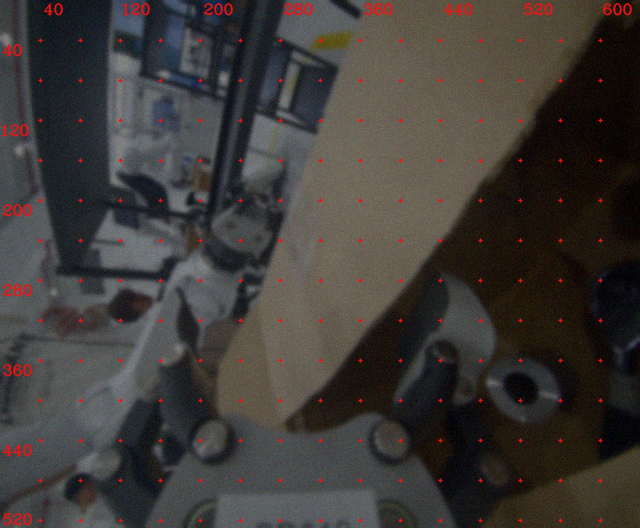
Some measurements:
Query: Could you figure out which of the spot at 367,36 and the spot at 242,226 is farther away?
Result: The spot at 242,226.
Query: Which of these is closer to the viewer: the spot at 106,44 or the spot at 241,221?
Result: The spot at 241,221.
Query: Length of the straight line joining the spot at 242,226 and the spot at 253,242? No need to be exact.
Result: 3 cm.
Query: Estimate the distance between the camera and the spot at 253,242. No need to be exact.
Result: 32 cm.
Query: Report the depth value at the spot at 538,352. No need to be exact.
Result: 16 cm.
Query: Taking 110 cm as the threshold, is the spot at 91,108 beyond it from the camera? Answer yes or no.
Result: No.
